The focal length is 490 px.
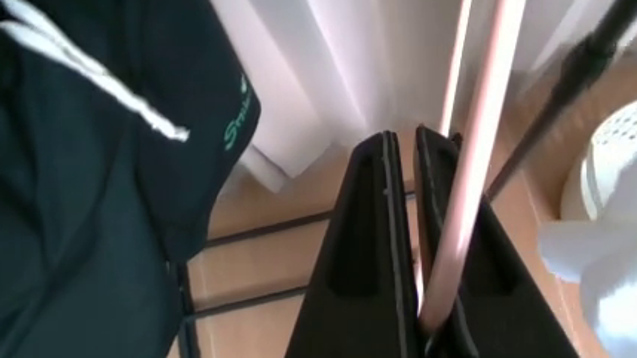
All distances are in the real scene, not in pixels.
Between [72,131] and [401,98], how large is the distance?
2.356 feet

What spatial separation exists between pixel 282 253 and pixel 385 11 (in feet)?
2.39

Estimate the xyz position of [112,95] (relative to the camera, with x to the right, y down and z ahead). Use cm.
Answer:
(-14.4, -5.9, 35.3)

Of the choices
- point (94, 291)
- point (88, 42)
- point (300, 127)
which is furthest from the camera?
point (300, 127)

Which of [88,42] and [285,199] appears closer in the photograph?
[88,42]

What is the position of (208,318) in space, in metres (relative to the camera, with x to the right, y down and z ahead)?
(-0.264, 0.342, 1.216)

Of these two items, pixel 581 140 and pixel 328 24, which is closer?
pixel 328 24

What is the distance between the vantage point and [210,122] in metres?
0.50

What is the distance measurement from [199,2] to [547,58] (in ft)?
2.58

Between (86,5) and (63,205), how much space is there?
0.13m

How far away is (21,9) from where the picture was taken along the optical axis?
0.28 metres

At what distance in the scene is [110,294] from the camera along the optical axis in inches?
17.20

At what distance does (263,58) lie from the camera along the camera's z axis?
2.416 feet

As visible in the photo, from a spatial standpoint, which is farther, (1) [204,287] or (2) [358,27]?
(1) [204,287]

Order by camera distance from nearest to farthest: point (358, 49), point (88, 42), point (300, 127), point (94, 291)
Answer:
1. point (88, 42)
2. point (94, 291)
3. point (358, 49)
4. point (300, 127)

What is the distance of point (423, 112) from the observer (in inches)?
41.86

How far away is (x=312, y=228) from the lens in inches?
48.09

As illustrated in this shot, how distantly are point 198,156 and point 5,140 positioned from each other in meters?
0.21

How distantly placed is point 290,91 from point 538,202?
671mm

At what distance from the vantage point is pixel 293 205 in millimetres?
1244

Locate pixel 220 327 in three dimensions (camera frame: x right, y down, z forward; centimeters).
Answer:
(-23.3, 36.1, 120.4)

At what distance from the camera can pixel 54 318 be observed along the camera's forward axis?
15.35 inches

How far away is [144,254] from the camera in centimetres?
46.6
